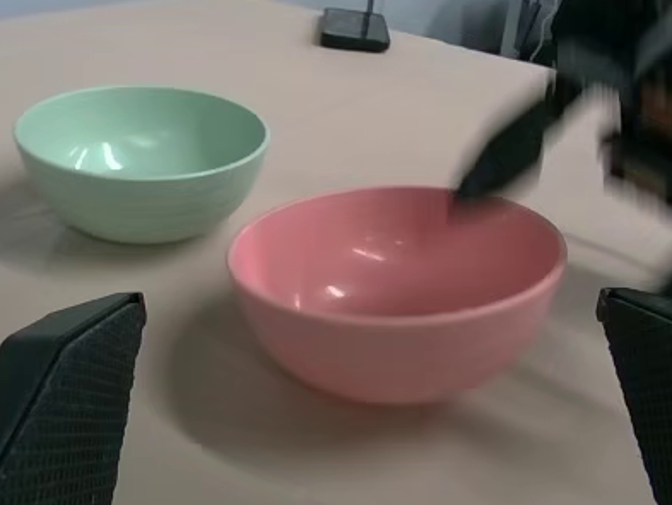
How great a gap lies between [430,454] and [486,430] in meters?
0.028

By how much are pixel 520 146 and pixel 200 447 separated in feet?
0.566

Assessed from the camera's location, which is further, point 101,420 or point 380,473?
point 380,473

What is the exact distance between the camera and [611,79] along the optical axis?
0.245m

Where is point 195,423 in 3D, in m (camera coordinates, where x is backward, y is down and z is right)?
(-0.256, 0.066, -0.054)

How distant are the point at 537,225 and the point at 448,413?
86 millimetres

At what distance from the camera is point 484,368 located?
0.243 m

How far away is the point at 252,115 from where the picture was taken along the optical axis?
386 mm

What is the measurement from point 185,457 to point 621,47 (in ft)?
0.699

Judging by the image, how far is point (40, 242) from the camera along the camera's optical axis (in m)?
0.355

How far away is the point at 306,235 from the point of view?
0.314 metres

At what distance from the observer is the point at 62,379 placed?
7.0cm

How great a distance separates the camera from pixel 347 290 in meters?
0.317

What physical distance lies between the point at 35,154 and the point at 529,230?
233 mm

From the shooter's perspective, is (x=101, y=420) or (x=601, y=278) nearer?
(x=101, y=420)

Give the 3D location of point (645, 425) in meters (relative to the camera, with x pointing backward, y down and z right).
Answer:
(-0.091, 0.023, 0.041)

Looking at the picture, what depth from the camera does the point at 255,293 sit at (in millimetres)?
239

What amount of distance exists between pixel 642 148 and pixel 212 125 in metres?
0.246

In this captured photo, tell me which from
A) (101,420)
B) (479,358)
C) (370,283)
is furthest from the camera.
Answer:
(370,283)

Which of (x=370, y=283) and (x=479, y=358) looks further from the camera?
(x=370, y=283)

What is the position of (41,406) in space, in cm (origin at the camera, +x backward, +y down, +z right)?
(-6.5, 1.5, -2.9)

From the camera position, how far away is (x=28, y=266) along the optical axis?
1.103ft

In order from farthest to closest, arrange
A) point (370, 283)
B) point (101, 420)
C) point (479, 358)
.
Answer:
point (370, 283), point (479, 358), point (101, 420)
